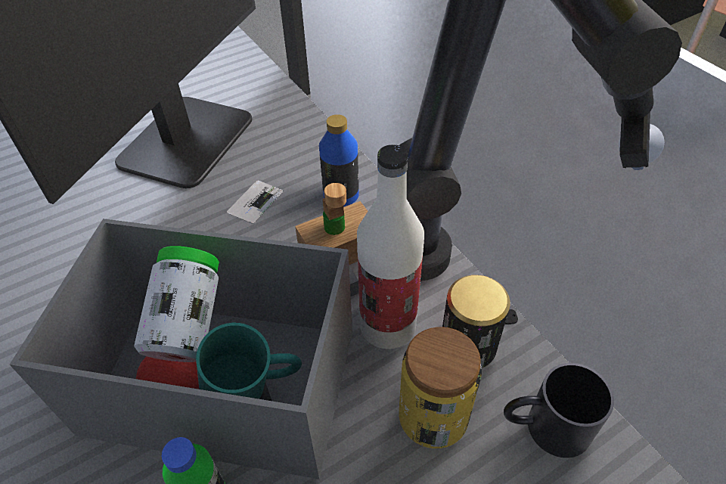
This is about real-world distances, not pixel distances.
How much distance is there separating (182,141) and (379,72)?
0.582m

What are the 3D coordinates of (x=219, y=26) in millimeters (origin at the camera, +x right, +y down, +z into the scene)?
(-258, -387, 1063)

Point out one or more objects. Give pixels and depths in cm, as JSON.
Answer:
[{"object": "monitor", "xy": [111, 83], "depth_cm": 85.0}]

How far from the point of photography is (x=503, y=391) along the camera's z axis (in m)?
0.737

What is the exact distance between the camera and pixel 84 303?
0.682m

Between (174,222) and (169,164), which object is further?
(169,164)

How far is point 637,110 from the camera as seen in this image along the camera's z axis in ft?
2.232

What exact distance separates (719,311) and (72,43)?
97.7 cm

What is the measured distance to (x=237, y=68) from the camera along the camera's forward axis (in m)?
1.226

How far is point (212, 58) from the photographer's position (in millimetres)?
1252

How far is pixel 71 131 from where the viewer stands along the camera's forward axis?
804 millimetres

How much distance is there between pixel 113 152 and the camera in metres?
1.054

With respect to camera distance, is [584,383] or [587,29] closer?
[587,29]

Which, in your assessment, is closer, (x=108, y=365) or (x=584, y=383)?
(x=584, y=383)

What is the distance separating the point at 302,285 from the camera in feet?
2.393

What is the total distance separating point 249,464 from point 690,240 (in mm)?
686

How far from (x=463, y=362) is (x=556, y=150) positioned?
556mm

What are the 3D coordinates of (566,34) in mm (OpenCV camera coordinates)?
(310, -316, 899)
